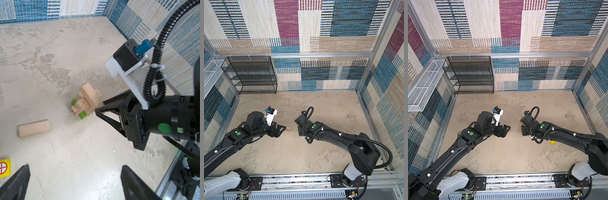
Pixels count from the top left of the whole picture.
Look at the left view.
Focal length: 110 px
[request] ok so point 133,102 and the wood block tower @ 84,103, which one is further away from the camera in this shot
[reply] The wood block tower @ 84,103
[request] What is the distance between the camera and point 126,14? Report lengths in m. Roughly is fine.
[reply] Approx. 0.70 metres
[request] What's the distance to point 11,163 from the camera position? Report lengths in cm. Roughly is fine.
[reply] Approx. 22 centimetres
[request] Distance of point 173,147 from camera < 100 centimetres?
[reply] Yes
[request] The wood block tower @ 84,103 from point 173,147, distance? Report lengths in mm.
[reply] Approx. 393 millimetres
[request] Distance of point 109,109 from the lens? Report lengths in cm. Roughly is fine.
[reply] Approx. 22 centimetres
